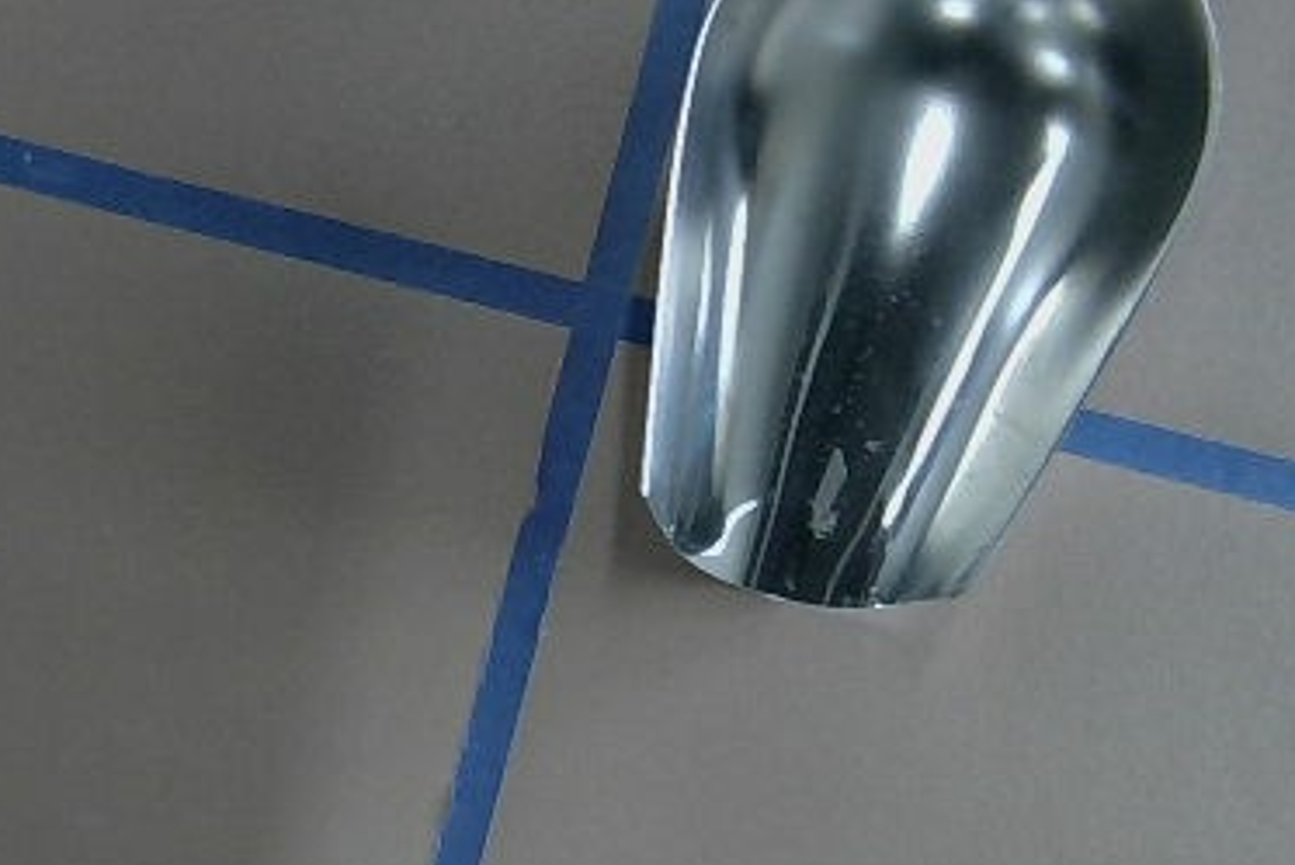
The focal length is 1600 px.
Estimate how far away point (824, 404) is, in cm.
31.3
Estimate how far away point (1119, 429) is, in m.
0.33
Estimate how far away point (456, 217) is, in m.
0.34
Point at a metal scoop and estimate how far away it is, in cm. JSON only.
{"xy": [925, 258], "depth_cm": 30.6}
